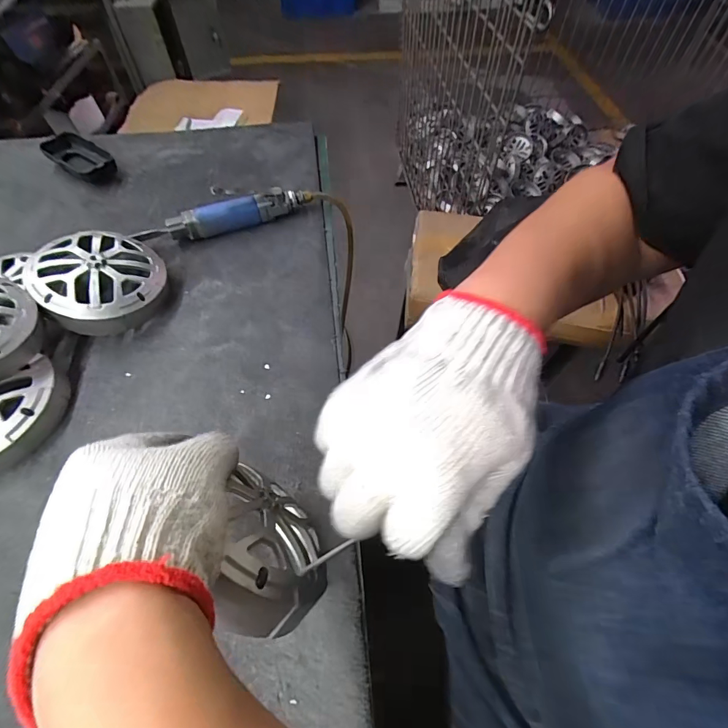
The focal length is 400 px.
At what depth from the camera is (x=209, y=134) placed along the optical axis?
597 millimetres

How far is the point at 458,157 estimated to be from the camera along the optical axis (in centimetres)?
133.6

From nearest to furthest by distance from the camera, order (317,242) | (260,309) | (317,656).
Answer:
(317,656) < (260,309) < (317,242)

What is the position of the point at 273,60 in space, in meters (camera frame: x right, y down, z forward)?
(-0.487, -1.623, 2.123)

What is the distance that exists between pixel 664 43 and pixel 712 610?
212.9 cm

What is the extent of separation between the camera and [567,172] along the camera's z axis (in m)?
1.44

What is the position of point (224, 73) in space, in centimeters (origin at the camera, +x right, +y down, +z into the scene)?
(-68.0, -141.5, 193.3)

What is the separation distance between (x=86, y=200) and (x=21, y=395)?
321 mm

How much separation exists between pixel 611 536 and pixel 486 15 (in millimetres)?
910

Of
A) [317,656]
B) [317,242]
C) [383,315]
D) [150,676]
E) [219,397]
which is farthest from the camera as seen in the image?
[383,315]

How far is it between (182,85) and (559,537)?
5.931 feet

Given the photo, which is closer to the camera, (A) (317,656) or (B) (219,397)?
(A) (317,656)

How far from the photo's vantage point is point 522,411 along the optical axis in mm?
196

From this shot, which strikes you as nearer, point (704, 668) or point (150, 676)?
point (150, 676)

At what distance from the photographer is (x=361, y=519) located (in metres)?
0.19

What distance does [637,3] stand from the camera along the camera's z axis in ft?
4.82

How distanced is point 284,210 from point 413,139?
4.261ft

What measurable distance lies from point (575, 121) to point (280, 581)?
6.469 ft

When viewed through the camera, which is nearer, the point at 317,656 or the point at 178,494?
the point at 178,494

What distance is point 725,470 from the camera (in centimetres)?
17.2

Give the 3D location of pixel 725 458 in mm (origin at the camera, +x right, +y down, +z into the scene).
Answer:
(155, 40, 170)

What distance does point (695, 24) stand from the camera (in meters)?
1.41

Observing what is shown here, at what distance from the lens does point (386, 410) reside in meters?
0.20
